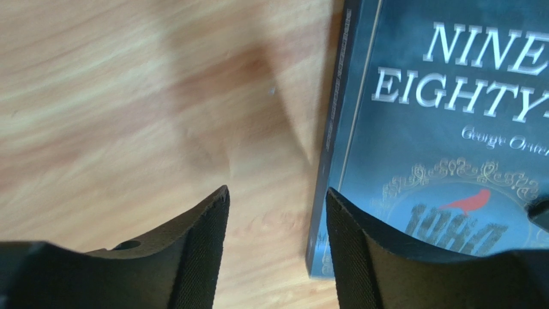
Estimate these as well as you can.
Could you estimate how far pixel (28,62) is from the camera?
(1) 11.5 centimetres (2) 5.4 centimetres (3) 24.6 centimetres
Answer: 1
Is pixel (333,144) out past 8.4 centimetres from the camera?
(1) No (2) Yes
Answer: 2
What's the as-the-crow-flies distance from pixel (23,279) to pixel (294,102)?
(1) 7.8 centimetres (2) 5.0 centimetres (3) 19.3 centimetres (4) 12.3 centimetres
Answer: 4
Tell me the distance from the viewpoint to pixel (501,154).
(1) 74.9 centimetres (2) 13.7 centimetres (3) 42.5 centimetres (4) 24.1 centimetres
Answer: 2
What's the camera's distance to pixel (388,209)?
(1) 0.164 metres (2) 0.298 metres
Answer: 1
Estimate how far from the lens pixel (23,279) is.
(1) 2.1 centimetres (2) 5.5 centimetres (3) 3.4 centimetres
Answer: 3
